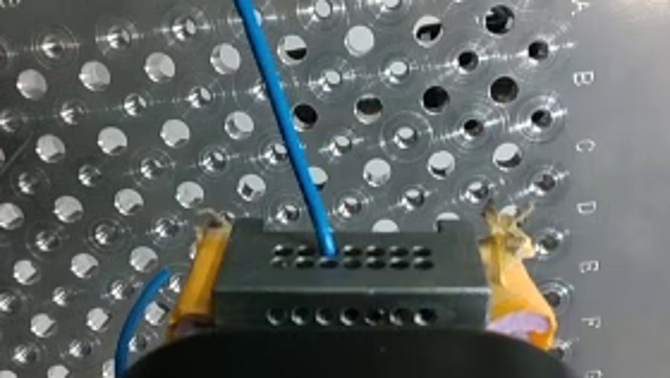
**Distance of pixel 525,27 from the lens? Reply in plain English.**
Estimated at 218 millimeters.

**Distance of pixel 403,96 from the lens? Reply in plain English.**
Estimated at 225 millimeters.

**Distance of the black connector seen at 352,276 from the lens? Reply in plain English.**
Estimated at 106 millimeters.

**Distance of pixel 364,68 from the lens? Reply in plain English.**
Estimated at 222 millimeters.

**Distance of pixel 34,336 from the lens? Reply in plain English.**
Estimated at 255 millimeters.

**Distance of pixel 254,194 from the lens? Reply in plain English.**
Estimated at 237 millimeters.

